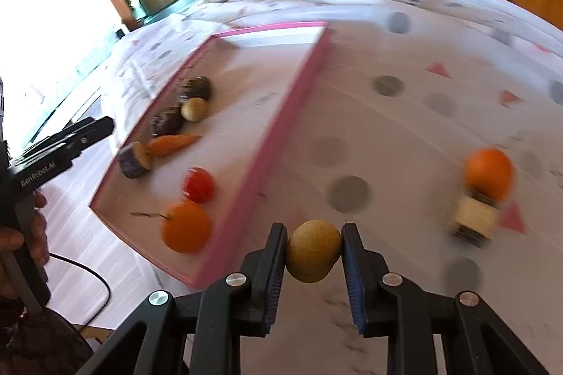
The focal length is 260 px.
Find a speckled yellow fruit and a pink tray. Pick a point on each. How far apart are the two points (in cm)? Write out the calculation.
Speckled yellow fruit: pixel (315, 244), depth ~ 10.2 cm
Pink tray: pixel (261, 69), depth ~ 28.9 cm
Difference in the image plane ~ 15.6 cm
Depth difference = 28.9 - 10.2 = 18.7 cm
Straight-line distance = sqrt(difference in the image plane**2 + depth difference**2) = sqrt(15.6**2 + 18.7**2) = 24.4 cm
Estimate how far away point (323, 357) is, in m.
0.13
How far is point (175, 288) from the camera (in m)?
0.17
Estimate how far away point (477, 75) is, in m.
0.23
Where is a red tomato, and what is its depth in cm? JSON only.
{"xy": [198, 183], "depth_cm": 19.0}
